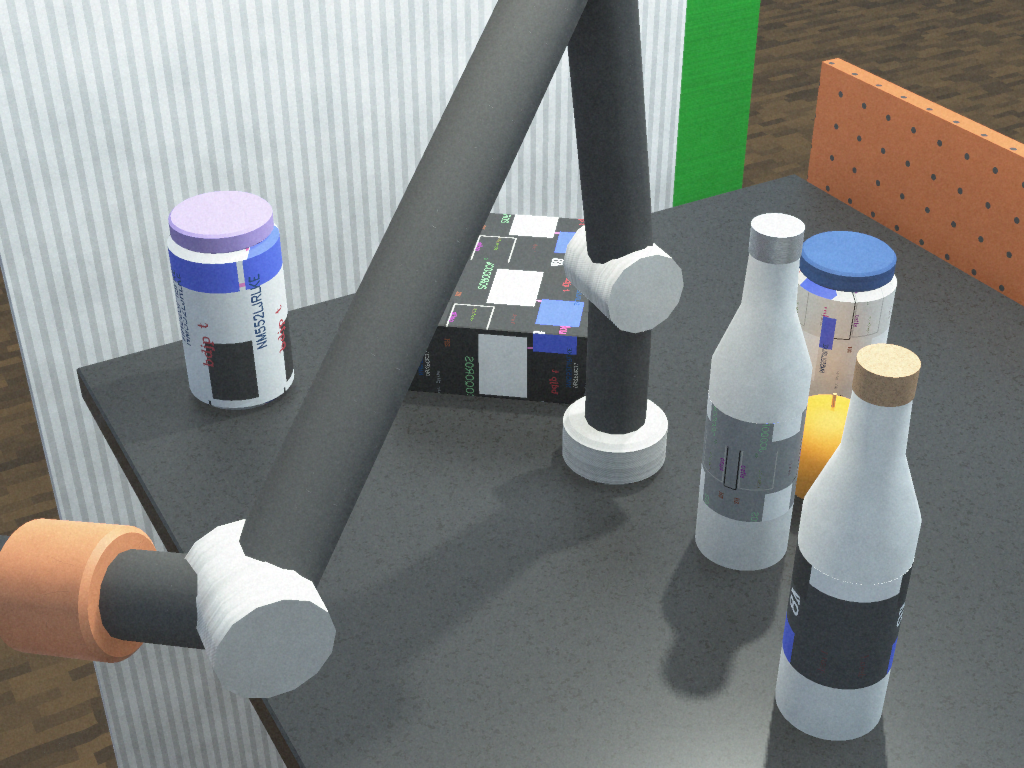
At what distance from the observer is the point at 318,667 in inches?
24.68

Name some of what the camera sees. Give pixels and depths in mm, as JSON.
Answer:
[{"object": "bottle", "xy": [756, 408], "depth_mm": 814}]

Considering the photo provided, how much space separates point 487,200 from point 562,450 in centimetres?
32.6

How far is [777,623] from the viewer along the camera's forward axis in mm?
842

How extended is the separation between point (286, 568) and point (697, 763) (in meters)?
0.27

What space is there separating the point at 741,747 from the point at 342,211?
2.579 feet

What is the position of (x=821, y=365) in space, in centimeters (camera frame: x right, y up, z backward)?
(21.7, 1.3, -96.7)

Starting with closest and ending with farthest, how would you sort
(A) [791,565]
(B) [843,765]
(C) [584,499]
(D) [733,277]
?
1. (B) [843,765]
2. (A) [791,565]
3. (C) [584,499]
4. (D) [733,277]

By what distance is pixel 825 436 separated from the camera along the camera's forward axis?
0.90 meters

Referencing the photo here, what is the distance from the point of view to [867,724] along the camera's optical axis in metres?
0.76

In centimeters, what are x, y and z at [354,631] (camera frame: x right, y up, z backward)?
(-9.5, -15.0, -83.7)

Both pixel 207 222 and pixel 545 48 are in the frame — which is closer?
pixel 545 48

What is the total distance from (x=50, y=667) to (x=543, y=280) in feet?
4.07

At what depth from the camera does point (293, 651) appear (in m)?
0.61

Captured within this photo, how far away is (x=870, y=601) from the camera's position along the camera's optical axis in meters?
0.71

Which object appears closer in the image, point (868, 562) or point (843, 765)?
point (868, 562)

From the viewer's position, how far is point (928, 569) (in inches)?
34.78

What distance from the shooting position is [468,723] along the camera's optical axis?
2.545 feet
